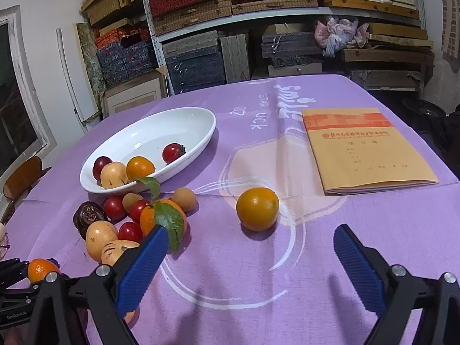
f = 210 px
> If this photo were rotated 90 degrees clockwise, would the red cherry tomato at <173, 152> be below or above the small orange fruit at <256, 204>?
Above
> If the orange notebook were knocked directly away from the small orange fruit at <256, 204>, would it slide toward the left or right edge of the picture?
Right
> Which direction word would guide someone correctly about where the red cherry tomato at <173, 152> is relative to the orange notebook, right or left?
Left
> Which of the orange notebook or the small orange fruit at <256, 204> leaves more empty space between itself and the top of the image?
The small orange fruit
> Which is nearer to bumping into the bottom border of the picture: the red cherry tomato at <173, 152> or the small orange fruit at <256, 204>?
The small orange fruit
